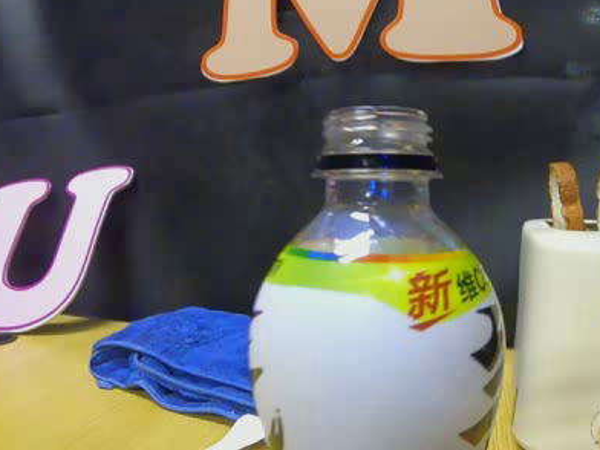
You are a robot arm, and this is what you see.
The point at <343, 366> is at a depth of 93 millimeters.
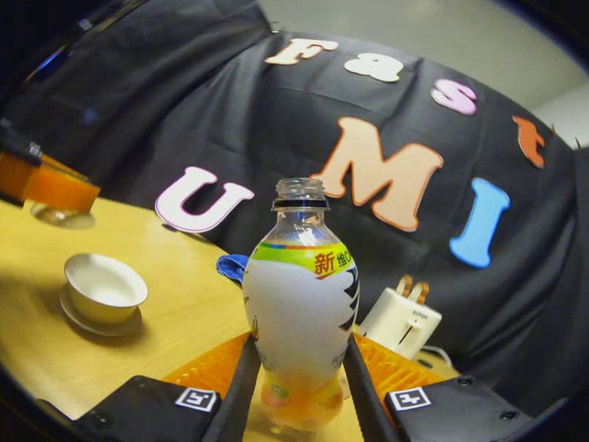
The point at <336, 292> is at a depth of 104 millimeters.
